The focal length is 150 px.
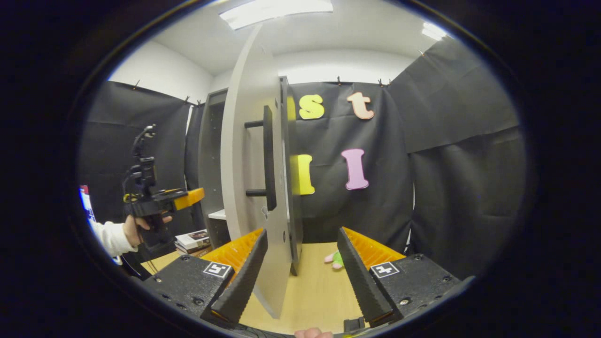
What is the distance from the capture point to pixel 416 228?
0.78 meters

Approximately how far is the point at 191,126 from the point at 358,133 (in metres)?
1.27

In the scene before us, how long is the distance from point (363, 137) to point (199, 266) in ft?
3.25

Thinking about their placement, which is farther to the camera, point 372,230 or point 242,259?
point 372,230

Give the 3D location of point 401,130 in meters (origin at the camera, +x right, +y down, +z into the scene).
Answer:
(0.684, -0.330, 0.830)

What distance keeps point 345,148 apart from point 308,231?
2.182ft

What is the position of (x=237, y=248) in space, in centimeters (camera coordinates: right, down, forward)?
(-5.4, 7.4, 10.5)

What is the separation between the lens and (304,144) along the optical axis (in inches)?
37.23

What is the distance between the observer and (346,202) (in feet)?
2.94

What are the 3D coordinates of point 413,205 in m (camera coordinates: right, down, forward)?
(0.780, 0.262, 0.807)

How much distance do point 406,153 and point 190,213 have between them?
165.9 cm

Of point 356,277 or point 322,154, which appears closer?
point 356,277

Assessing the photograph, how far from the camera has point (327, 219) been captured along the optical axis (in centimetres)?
91.7

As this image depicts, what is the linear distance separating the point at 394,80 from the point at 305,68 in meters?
0.76

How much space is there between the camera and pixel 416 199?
78.5 cm

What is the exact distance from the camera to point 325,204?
0.92 m

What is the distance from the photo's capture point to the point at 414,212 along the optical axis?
794 mm

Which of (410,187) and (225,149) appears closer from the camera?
(225,149)

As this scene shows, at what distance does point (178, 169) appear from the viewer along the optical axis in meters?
0.84

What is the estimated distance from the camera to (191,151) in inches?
36.32

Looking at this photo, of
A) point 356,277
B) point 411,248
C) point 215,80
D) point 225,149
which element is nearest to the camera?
point 356,277

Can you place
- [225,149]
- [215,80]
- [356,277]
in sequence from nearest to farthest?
[356,277], [225,149], [215,80]

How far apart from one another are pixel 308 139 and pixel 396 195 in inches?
28.16
